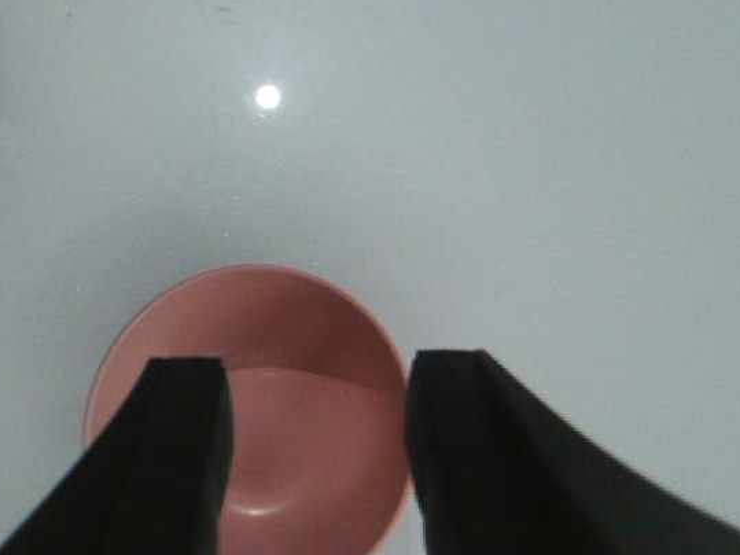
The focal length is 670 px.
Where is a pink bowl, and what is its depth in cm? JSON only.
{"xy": [317, 480], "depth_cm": 30.3}
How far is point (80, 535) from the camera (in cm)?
7.5
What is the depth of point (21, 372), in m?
0.332
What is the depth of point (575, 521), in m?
0.071
